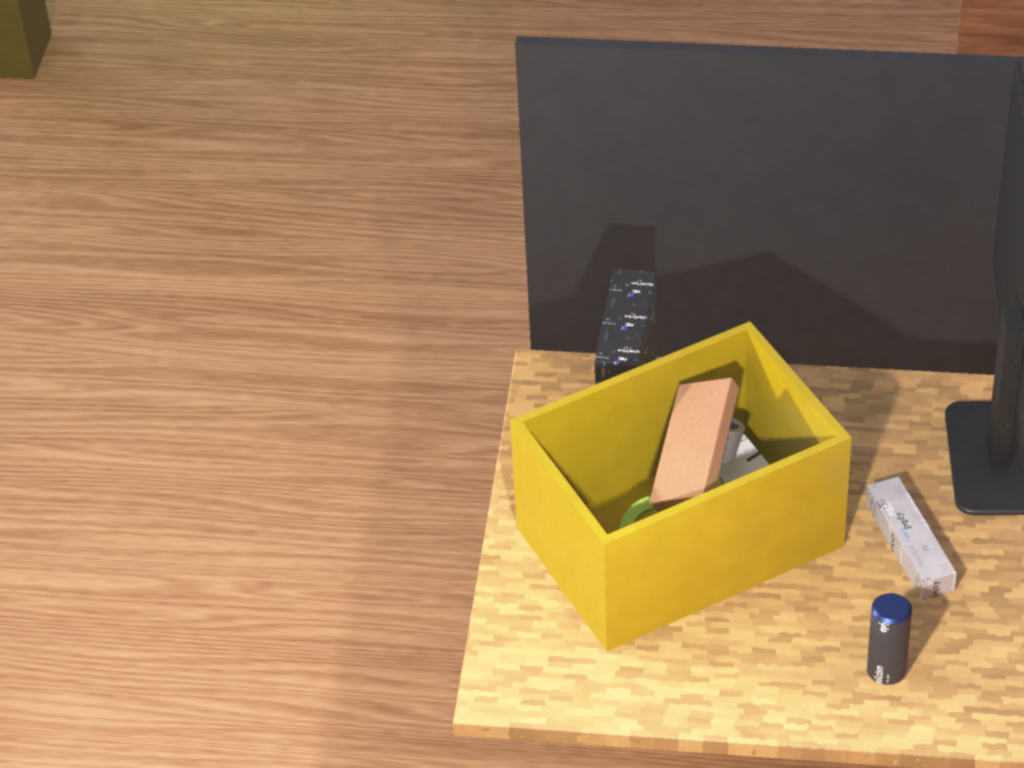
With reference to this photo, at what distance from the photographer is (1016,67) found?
12.412 ft

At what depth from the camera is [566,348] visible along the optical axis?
441.0cm

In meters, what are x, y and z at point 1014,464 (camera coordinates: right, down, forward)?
(0.717, 0.115, 3.898)

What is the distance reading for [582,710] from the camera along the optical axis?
11.916 ft

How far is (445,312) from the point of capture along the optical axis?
5.517 meters

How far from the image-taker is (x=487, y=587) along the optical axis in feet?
12.435

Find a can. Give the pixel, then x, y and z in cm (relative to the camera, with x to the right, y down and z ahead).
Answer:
(889, 638), at (49.3, 33.2, 356.8)

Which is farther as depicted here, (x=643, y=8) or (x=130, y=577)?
(x=643, y=8)

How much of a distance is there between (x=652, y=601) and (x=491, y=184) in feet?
7.349

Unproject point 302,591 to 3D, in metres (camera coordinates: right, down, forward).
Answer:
(-0.384, 0.380, 5.010)

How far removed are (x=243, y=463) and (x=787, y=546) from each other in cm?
174.3

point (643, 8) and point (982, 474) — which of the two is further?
point (643, 8)

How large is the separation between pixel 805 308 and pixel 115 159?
211.3cm

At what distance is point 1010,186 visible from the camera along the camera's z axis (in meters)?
3.848

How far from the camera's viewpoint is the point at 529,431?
3726 mm

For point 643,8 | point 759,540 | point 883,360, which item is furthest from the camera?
point 643,8

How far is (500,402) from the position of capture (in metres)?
5.331

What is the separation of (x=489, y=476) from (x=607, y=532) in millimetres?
1357
